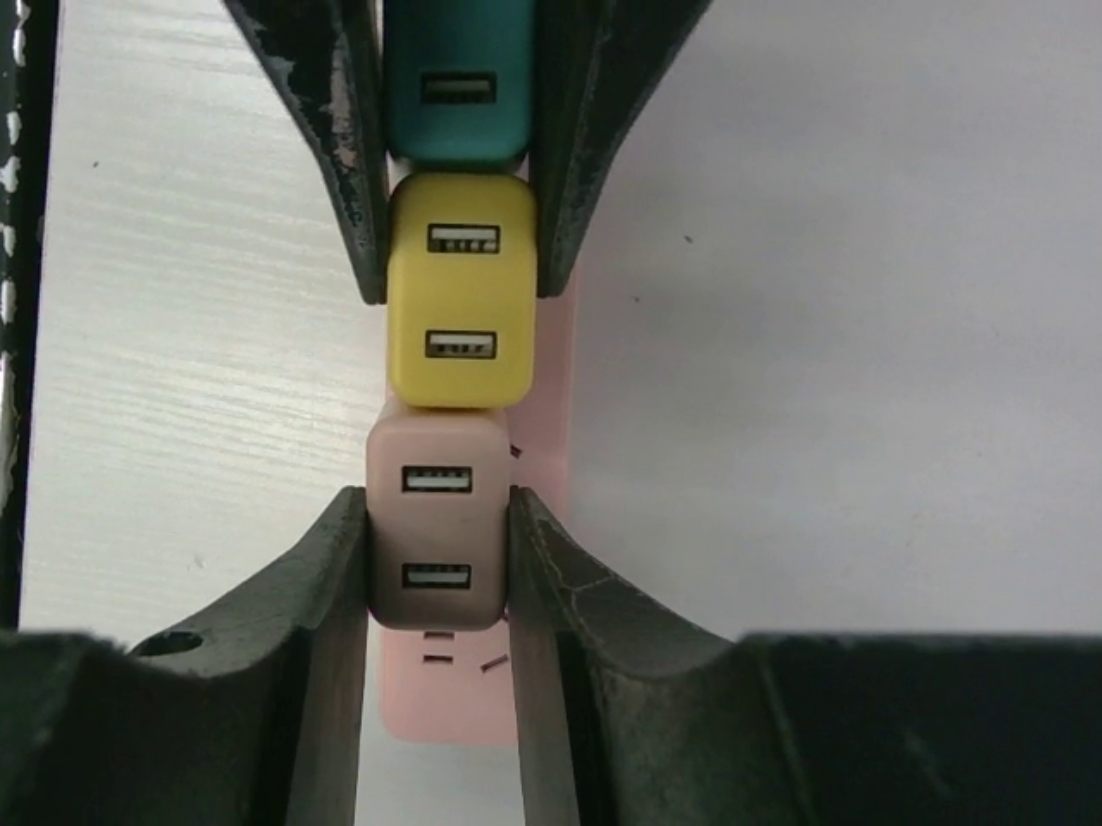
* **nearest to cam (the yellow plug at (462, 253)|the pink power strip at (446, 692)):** The yellow plug
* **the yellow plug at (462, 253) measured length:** 0.04 m
